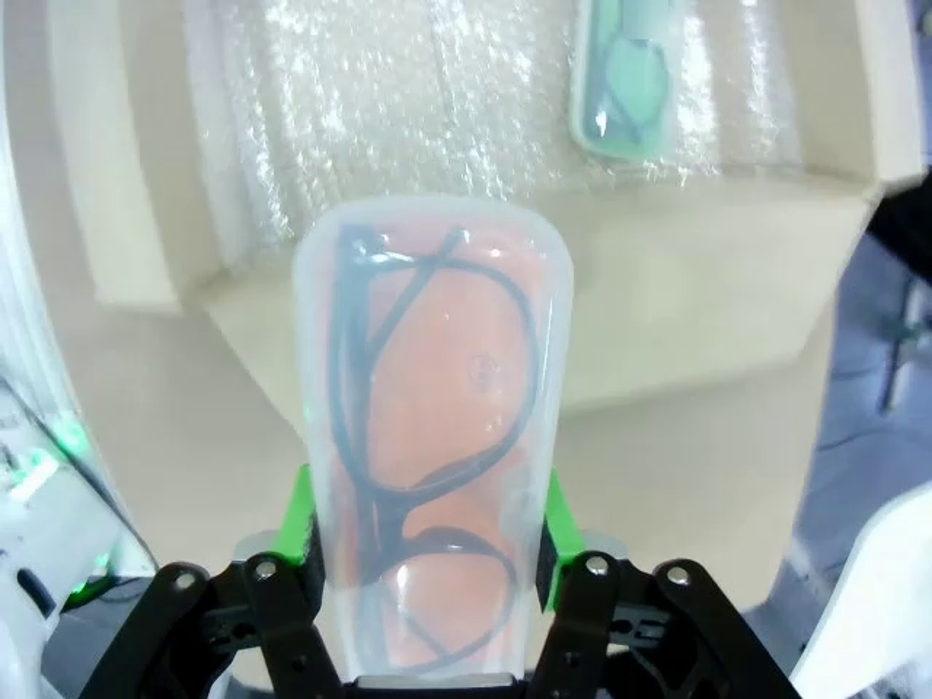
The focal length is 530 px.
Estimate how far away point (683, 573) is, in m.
0.101
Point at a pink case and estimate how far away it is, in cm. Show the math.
Pixel: (430, 423)
Endpoints: (307, 437), (554, 437)
Size in pixels = 554 - 307 = 247 px
Physical size ≈ 5.8 cm
Distance = focal length × physical size / size in pixels = 530 × 5.8 / 247 = 12.4 cm
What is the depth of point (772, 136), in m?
0.279
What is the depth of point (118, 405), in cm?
33.4
